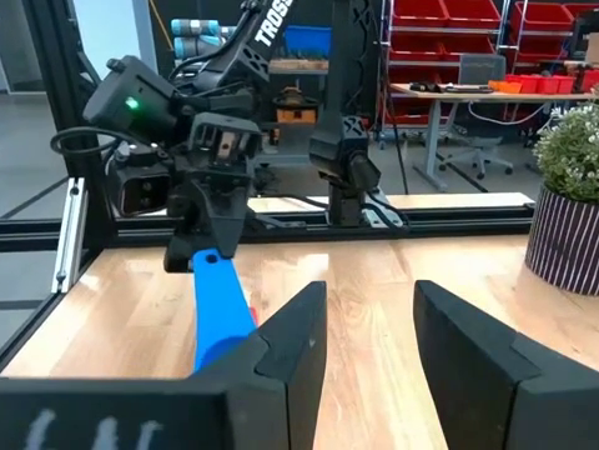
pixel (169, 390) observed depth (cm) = 3.6
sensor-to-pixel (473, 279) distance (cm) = 50.0
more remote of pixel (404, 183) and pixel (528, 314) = pixel (404, 183)
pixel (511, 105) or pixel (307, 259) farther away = pixel (511, 105)
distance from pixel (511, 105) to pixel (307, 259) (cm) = 335.9
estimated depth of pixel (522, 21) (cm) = 372.2
